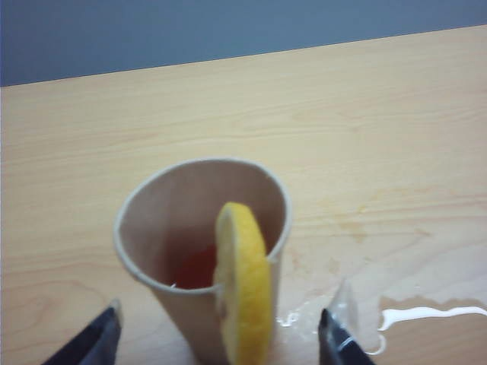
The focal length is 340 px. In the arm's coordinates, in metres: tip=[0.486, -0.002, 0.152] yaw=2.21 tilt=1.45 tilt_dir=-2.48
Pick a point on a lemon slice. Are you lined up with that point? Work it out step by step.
Lemon slice: at (243, 285)
Where the gripper would land if lowered vertically: (216, 323)
Error right in the image: about 0.009 m
Error up in the image: about 0.001 m
Image right, in the arm's axes = (cos(yaw), sin(yaw)) = (cos(2.21), sin(2.21)) = (-0.597, 0.803)
Image up, in the arm's axes = (-sin(yaw), cos(yaw)) = (-0.803, -0.597)
Move = error right * image right + error up * image up = 0.009 * (-0.597, 0.803) + 0.001 * (-0.803, -0.597) = (-0.006, 0.007) m
Target = tip + move = (0.486, -0.002) + (-0.006, 0.007) = (0.480, 0.005) m
Distance to move = sqrt((-0.006)^2 + 0.007^2) = 0.009 m
Lined up (within 0.02 m)? 0.009 < 0.02, so yes
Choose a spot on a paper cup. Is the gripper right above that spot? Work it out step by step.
Paper cup: at (163, 229)
Where the gripper would land if lowered vertically: (216, 323)
Error right in the image: about -0.039 m
Error up in the image: about 0.070 m
Image right, in the arm's axes = (cos(yaw), sin(yaw)) = (cos(2.21), sin(2.21)) = (-0.597, 0.803)
Image up, in the arm's axes = (-sin(yaw), cos(yaw)) = (-0.803, -0.597)
Move = error right * image right + error up * image up = -0.039 * (-0.597, 0.803) + 0.070 * (-0.803, -0.597) = (-0.033, -0.073) m
Target = tip + move = (0.486, -0.002) + (-0.033, -0.073) = (0.453, -0.075) m
Distance to move = sqrt((-0.033)^2 + (-0.073)^2) = 0.080 m
Lined up (within 0.02 m)? 0.080 >= 0.02, so no
